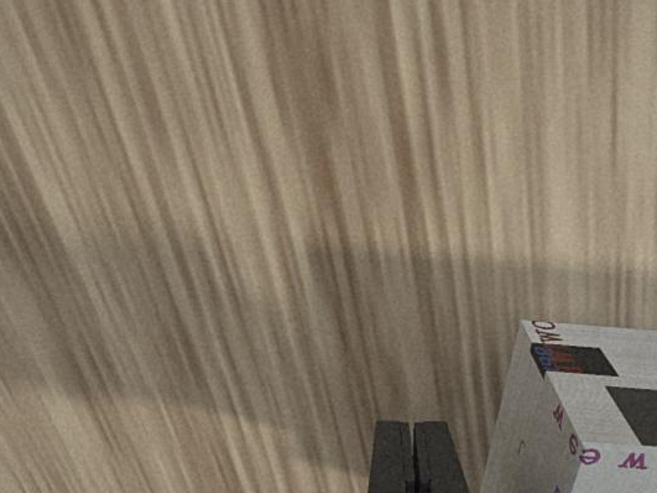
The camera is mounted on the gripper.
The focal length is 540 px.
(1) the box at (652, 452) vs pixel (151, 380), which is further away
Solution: pixel (151, 380)
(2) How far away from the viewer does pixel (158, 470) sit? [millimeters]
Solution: 156
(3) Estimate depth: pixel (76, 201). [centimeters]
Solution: 12.5
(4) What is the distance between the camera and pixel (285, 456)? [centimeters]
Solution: 15.1
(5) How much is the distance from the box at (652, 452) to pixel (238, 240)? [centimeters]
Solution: 9.2
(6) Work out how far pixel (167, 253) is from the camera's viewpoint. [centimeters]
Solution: 12.9
